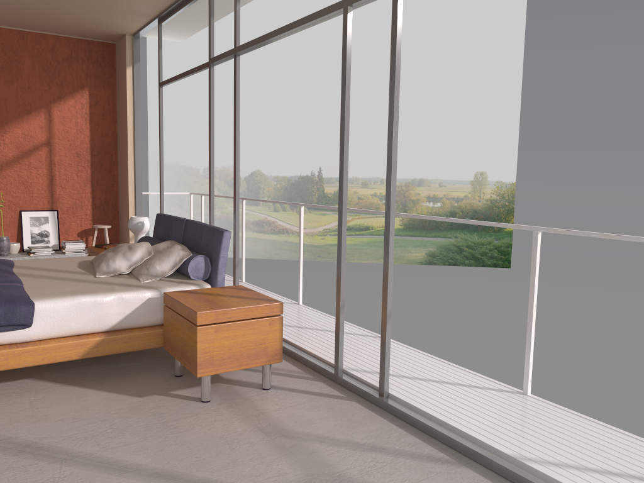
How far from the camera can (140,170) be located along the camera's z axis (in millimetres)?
7589

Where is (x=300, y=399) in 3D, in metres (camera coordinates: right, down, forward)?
(-0.13, 0.96, 3.38)

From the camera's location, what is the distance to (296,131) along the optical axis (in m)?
24.1

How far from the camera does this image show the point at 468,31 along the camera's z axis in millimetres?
22811

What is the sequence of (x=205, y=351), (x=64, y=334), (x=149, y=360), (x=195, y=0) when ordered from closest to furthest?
(x=205, y=351)
(x=64, y=334)
(x=149, y=360)
(x=195, y=0)

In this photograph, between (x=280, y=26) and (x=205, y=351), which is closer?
(x=205, y=351)

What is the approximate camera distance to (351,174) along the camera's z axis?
2401 centimetres

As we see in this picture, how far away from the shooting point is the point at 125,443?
2.79 metres

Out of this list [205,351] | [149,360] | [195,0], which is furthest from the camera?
[195,0]

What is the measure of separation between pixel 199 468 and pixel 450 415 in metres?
1.35

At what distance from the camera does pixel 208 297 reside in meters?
3.55

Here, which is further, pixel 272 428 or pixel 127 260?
pixel 127 260

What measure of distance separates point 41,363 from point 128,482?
1.30 metres

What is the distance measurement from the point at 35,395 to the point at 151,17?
15.6 feet

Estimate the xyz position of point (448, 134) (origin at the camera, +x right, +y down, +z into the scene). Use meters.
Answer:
(5.31, -4.49, 23.36)

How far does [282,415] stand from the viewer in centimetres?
315

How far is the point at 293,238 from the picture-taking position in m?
24.6

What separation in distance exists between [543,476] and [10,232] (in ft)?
23.5

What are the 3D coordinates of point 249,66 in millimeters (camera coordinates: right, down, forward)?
(-3100, -7541, 24012)

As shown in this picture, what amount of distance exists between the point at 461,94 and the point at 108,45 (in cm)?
1799

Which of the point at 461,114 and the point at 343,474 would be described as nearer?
the point at 343,474

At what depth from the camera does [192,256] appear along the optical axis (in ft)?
13.6

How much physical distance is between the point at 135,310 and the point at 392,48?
2313 mm
